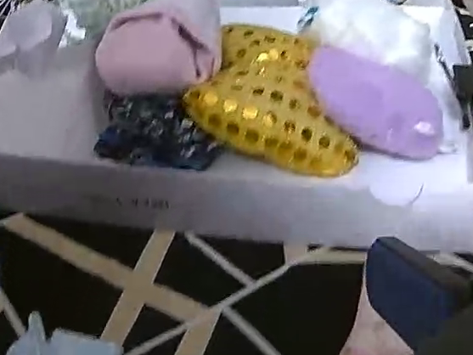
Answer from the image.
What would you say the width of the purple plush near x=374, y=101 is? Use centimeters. About 3.8 centimeters.
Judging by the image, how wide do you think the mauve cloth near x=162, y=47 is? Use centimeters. Close to 6.3 centimeters.
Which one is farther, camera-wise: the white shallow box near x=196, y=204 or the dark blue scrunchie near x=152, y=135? The dark blue scrunchie, I'd say.
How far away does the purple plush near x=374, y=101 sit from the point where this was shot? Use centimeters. 26.6 centimeters.
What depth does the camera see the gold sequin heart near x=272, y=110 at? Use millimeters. 273 millimeters from the camera.
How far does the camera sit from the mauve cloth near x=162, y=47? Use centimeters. I'd say 28.9 centimeters.
